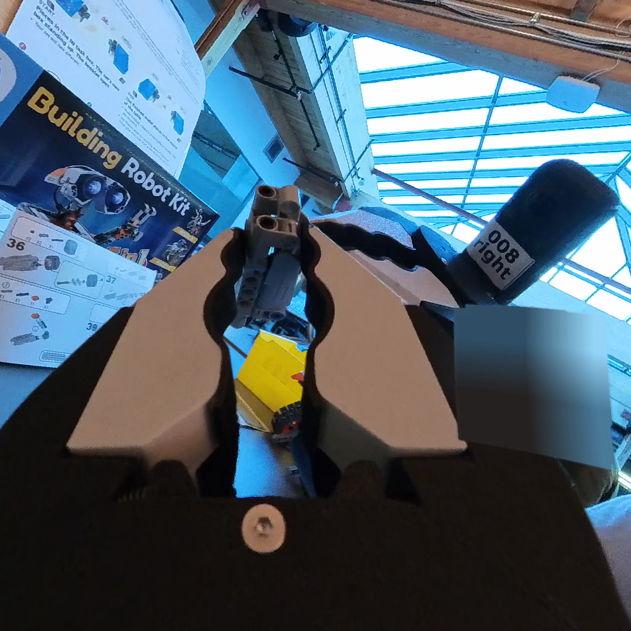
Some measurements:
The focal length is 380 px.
Operator: Along the viewing direction, how far away is the point at (95, 468)?
Robot: Around 0.062 m.
Operator: If I'm looking through this camera, how far away is the point at (219, 244)?
Robot: Around 0.114 m.
Operator: What's the spatial distance between the point at (445, 426) and the point at (203, 287)?
Robot: Around 0.064 m.
Operator: Checking: how far is the point at (399, 237) from my camera right now?
Robot: Around 0.222 m.
